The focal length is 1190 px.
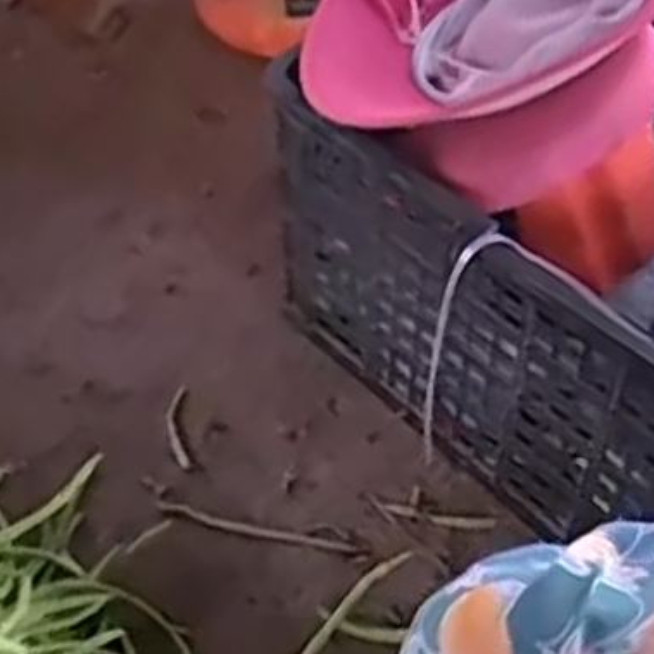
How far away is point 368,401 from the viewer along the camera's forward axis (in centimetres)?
105.0

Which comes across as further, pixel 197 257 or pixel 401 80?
pixel 197 257

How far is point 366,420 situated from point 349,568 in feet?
0.520

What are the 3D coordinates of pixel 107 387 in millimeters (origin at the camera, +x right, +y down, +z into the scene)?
(-194, 54, 1071)

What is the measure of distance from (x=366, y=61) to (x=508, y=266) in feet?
0.672

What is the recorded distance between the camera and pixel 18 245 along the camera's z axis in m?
1.231

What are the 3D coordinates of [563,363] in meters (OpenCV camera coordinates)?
(0.168, 0.026, 0.836)

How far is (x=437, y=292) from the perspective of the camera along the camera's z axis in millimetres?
897

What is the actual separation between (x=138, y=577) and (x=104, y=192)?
507 millimetres

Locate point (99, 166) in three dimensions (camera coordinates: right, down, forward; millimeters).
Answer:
(-247, -174, 1323)

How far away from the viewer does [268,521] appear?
3.163ft

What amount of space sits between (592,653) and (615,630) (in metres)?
0.010

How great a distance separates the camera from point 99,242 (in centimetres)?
122.3

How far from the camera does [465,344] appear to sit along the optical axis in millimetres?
908

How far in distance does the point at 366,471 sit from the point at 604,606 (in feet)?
2.072

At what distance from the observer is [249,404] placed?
1.056 meters

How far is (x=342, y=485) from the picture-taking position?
3.255 feet

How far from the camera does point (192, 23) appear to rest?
4.812 ft

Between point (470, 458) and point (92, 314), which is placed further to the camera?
point (92, 314)

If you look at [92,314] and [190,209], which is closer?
[92,314]

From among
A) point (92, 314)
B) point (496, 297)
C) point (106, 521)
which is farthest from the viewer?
point (92, 314)

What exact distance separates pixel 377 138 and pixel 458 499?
31.1 cm

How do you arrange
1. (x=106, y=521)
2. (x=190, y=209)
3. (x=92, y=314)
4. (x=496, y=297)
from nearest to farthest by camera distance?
(x=496, y=297)
(x=106, y=521)
(x=92, y=314)
(x=190, y=209)
